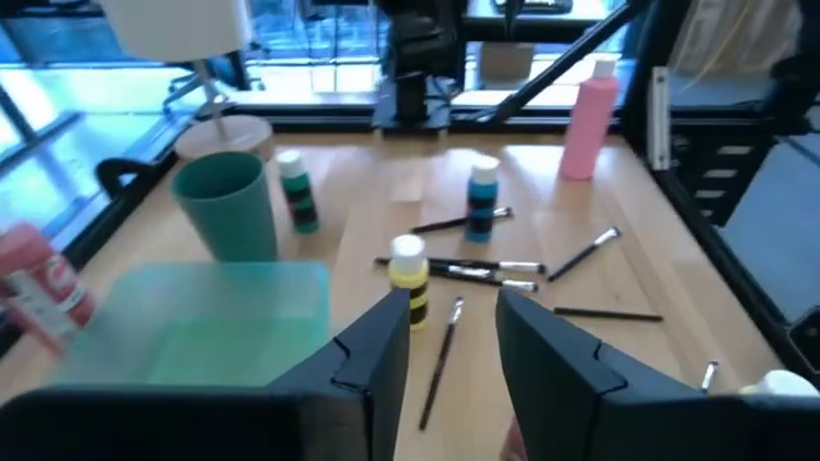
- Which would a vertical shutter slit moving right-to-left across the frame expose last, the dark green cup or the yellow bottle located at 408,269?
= the dark green cup
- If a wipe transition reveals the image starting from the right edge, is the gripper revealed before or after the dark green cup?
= before
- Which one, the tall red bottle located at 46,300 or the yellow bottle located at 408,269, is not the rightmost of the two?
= the tall red bottle
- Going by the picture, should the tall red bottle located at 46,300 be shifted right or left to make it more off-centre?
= left
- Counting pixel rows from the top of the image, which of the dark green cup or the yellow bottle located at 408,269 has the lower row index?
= the dark green cup
